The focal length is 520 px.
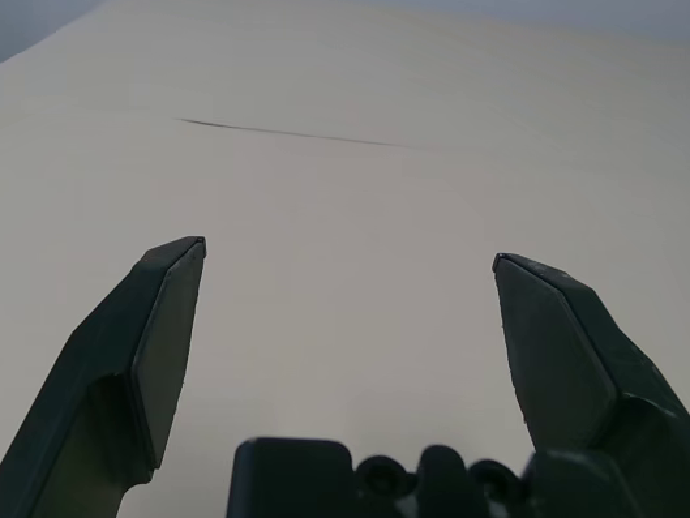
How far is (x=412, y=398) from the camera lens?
0.210 m

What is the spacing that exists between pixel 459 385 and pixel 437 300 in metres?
0.052

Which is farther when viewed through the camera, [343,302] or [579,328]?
[343,302]

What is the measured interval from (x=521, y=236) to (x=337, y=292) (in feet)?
0.413

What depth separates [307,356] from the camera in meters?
0.222

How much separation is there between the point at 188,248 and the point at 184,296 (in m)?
0.011

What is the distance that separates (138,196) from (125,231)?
0.120 feet

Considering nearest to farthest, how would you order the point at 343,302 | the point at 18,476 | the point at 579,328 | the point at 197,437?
the point at 18,476 → the point at 579,328 → the point at 197,437 → the point at 343,302

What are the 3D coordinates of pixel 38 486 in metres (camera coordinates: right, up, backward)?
(-0.037, -0.027, -0.060)

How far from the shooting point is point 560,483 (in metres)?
0.062

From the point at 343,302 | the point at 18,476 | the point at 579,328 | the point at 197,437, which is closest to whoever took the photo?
the point at 18,476

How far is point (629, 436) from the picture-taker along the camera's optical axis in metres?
0.078

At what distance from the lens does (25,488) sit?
0.059 metres

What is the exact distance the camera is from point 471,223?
31.9cm

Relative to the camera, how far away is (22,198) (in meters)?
0.291

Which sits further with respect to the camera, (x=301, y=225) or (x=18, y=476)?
(x=301, y=225)

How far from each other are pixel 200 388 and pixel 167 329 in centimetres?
11.6

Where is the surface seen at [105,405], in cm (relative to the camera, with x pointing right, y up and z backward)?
(-3.6, -2.2, -7.6)

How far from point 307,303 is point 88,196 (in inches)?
6.11

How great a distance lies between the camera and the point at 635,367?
80mm

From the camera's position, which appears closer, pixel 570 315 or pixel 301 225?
pixel 570 315

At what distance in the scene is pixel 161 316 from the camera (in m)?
0.090

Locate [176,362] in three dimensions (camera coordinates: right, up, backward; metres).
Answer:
(-0.034, -0.020, -0.101)
